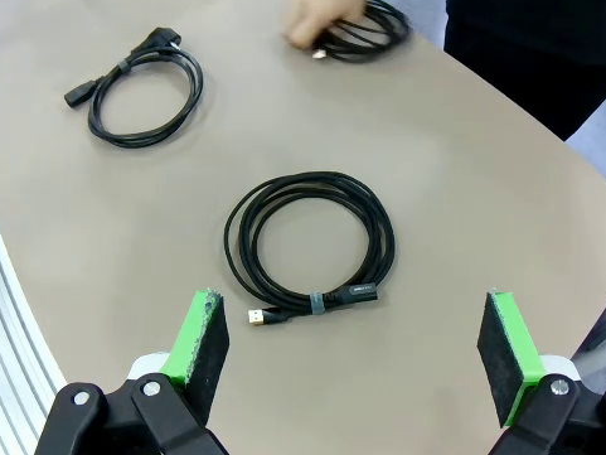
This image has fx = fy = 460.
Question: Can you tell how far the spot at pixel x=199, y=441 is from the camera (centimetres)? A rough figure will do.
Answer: 8 centimetres

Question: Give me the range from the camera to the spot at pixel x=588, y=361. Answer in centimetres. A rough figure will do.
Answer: 97 centimetres

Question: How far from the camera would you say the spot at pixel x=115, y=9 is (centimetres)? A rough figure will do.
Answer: 65 centimetres

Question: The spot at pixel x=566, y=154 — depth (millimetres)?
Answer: 491 millimetres

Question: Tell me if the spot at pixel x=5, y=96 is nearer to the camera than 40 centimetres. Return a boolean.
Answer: false

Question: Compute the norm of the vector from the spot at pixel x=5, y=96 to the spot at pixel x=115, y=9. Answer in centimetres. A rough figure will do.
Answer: 23 centimetres

